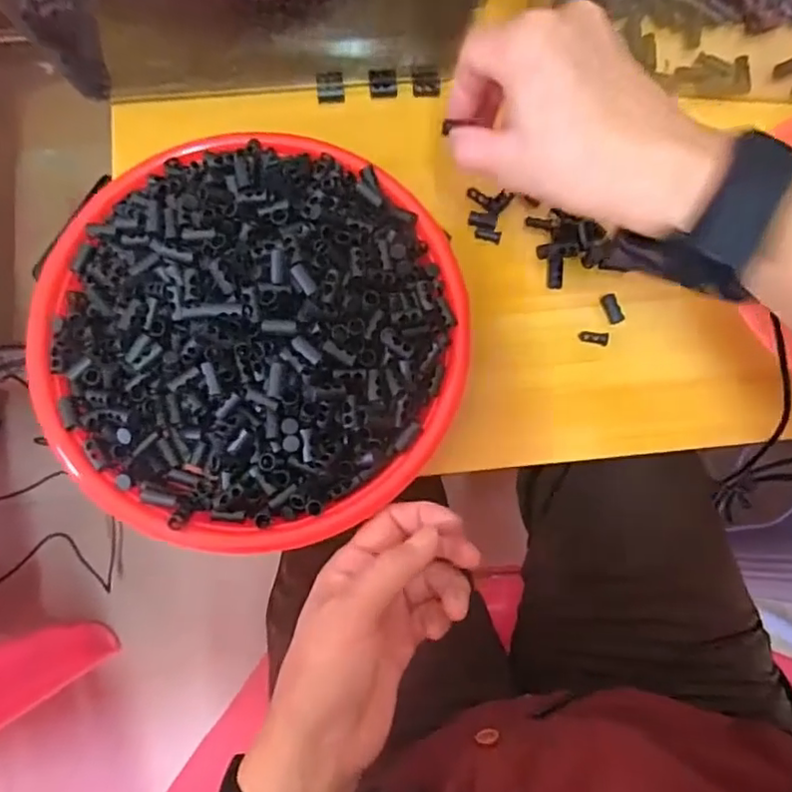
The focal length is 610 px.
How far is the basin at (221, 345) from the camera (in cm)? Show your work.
Edge pixels: (25, 345), (470, 345)
Real size ≈ 25.3 cm
Apparent size = 470 − 25 = 445 px
Depth = focal length × real size ÷ apparent size = 610 × 25.3 ÷ 445 = 34.7 cm
